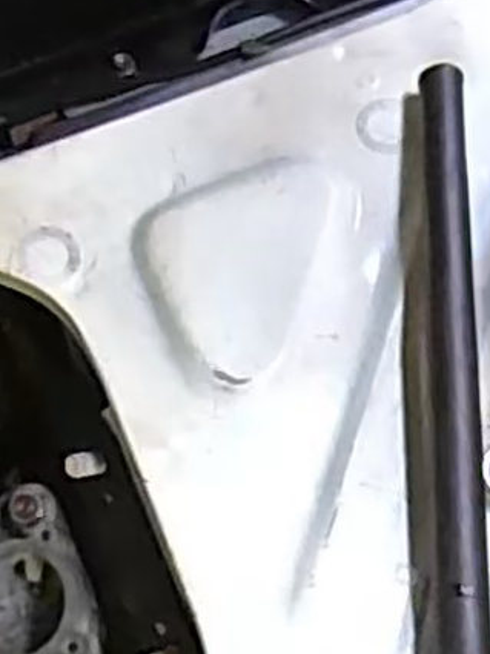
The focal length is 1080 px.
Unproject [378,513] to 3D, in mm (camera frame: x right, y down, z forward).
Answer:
(40, 56, 347)

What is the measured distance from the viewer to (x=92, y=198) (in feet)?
1.282

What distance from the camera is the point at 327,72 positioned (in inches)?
16.21

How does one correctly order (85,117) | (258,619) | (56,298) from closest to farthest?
(258,619) < (56,298) < (85,117)

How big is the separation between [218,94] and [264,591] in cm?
18.2

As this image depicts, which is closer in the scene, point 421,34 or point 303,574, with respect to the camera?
point 303,574

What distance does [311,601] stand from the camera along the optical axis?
0.333m

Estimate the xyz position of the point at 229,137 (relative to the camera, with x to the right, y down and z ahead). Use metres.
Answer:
(-0.006, -0.071, 0.403)

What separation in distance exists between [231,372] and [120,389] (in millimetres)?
37

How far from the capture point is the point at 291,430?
13.83 inches

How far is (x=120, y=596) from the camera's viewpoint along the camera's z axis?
0.397 m

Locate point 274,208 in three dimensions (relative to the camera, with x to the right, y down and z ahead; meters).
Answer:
(0.010, -0.043, 0.390)

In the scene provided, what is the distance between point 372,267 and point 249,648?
0.134 m

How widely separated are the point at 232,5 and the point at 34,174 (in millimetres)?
232

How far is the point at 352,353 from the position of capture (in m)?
0.369

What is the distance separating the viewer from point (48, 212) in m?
0.388

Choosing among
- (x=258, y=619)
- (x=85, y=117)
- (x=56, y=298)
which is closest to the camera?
(x=258, y=619)

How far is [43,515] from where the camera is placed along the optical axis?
1.302 feet

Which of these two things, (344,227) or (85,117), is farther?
(85,117)

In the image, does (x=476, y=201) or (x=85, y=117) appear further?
(x=85, y=117)

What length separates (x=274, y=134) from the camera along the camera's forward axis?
404 mm

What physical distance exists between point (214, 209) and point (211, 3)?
0.229 meters

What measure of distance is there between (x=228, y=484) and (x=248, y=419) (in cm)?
2.1
